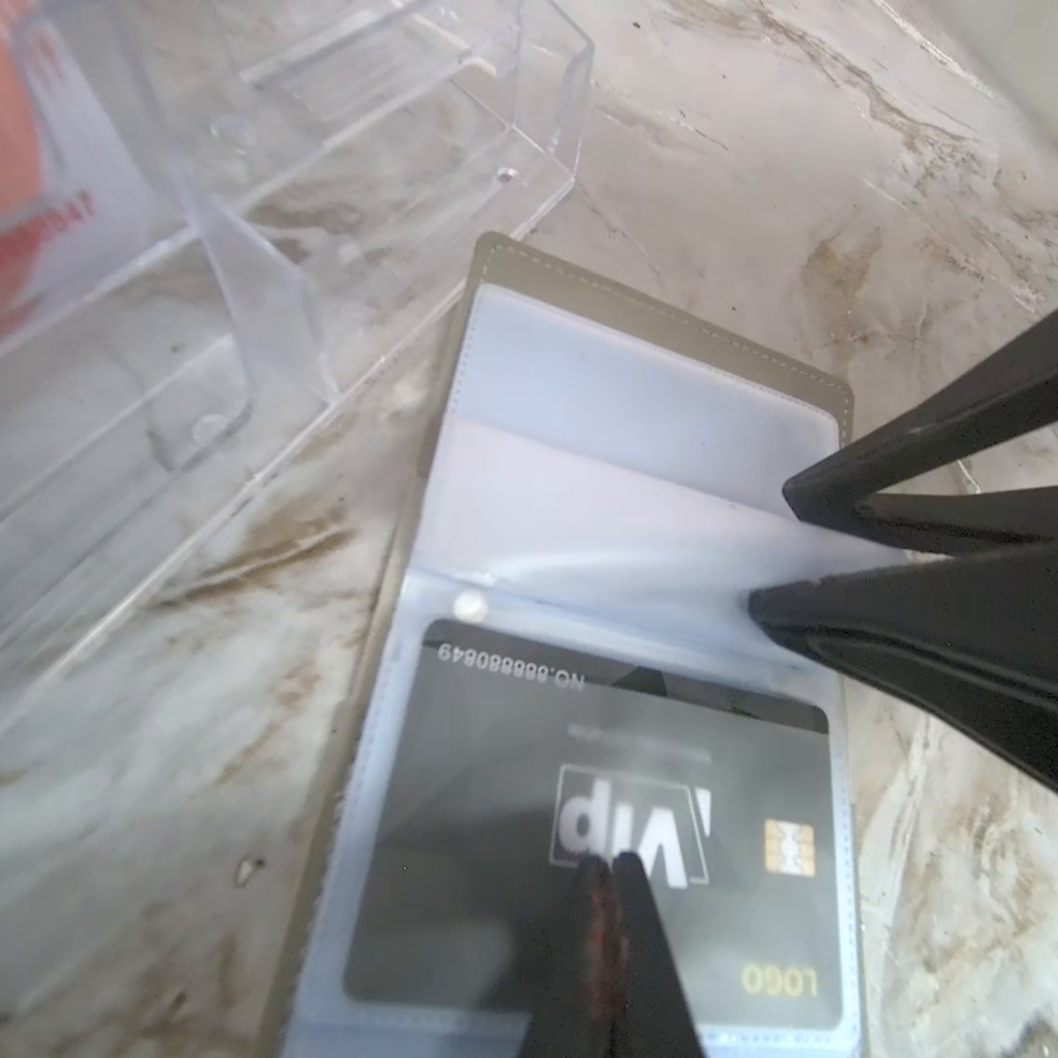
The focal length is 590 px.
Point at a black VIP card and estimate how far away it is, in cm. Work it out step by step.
Location: (562, 755)
Opposite edges: (385, 805), (836, 909)
Size in pixels = √((836 − 385)² + (909 − 805)²) = 463 px
True size ≈ 8.1 cm
Depth = focal length × true size / size in pixels = 590 × 8.1 / 463 = 10.3 cm
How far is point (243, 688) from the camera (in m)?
0.096
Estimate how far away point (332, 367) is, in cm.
12.0
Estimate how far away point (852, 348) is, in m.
0.186
